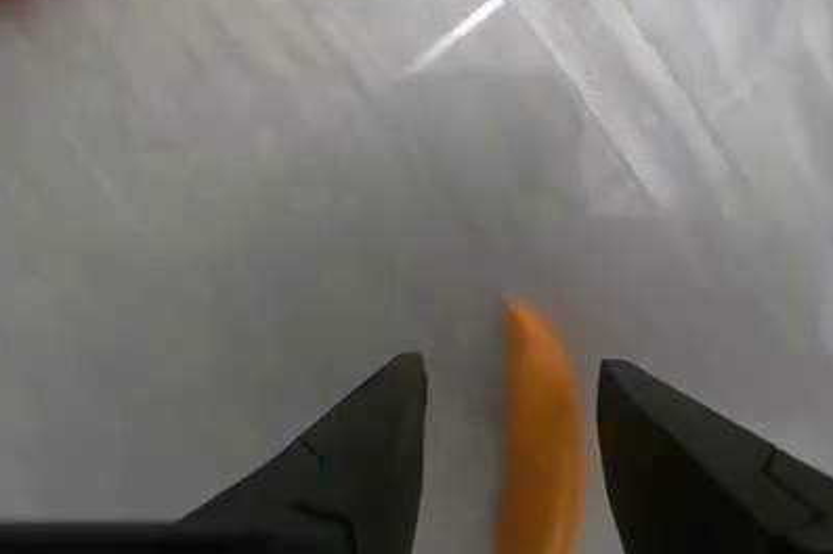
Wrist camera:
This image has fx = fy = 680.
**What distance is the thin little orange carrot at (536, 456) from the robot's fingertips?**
About 0.6 in

